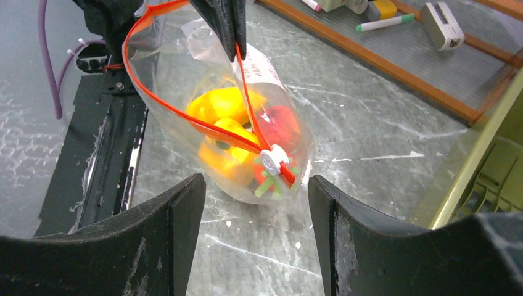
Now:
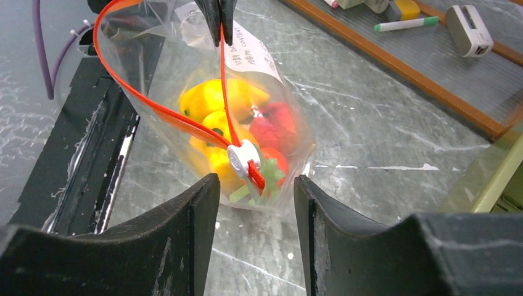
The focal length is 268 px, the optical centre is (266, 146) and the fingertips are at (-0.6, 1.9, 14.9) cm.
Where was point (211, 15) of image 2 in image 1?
[227, 36]
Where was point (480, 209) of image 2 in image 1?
[457, 188]
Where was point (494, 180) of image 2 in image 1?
[467, 162]
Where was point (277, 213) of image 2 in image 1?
[283, 207]
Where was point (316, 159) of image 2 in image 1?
[314, 155]
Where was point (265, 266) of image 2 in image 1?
[276, 256]
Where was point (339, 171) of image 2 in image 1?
[335, 165]
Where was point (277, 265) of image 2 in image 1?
[287, 254]
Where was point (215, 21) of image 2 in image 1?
[231, 41]
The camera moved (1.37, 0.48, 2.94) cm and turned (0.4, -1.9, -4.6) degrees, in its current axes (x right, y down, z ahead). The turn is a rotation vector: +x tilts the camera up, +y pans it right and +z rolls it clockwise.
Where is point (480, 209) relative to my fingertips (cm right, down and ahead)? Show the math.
Match in image 1: (457, 188)
Lens distortion: small
Without the rotation = (457, 188) rotated by (-0.4, 1.9, 4.6) degrees = (467, 207)
Disparity in x = 467 − 480 = -13 px
Pixels from centre = 467 − 266 = 201 px
Depth = (focal length × move right − pixels from centre × move ahead) ÷ disparity = (268 × 1.37 − 201 × 2.94) ÷ (-13) = (367.16 − 590.94) ÷ (-13) = -223.78 ÷ (-13) = 17.2 cm
Right of the camera ≈ 13.9 cm
Down from the camera ≈ 4.1 cm
Offset = (right, down, depth) − fingertips = (13.9, 4.1, 17.2) − (-0.6, 1.9, 14.9) = (14.5, 2.2, 2.3) cm
Would the fingertips close on that exact spot? no
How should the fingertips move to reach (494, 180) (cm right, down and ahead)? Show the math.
Match in image 1: (467, 162)
Lens distortion: small
Without the rotation = (467, 162) rotated by (-0.4, 1.9, 4.6) degrees = (479, 181)
Disparity in x = 479 − 494 = -15 px
Pixels from centre = 479 − 266 = 213 px
Depth = (focal length × move right − pixels from centre × move ahead) ÷ disparity = (268 × 1.37 − 213 × 2.94) ÷ (-15) = (367.16 − 626.22) ÷ (-15) = -259.06 ÷ (-15) = 17.3 cm
Right of the camera ≈ 14.9 cm
Down from the camera ≈ 2.2 cm
Offset = (right, down, depth) − fingertips = (14.9, 2.2, 17.3) − (-0.6, 1.9, 14.9) = (15.5, 0.3, 2.4) cm
Would the fingertips close on that exact spot? no
